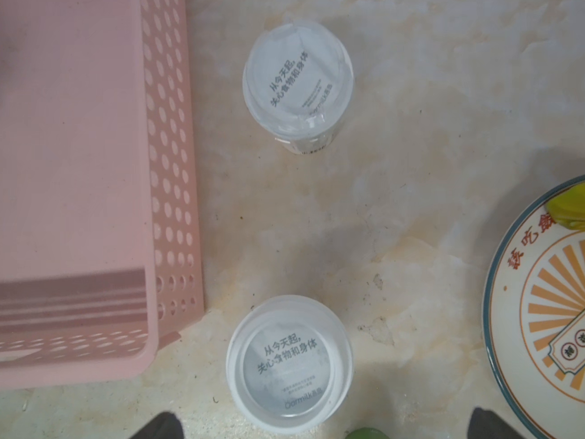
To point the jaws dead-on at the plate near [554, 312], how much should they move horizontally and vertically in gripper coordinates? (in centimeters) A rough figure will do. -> 17 cm to the right and 6 cm down
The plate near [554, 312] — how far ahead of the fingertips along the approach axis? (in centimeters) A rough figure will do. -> 12 cm
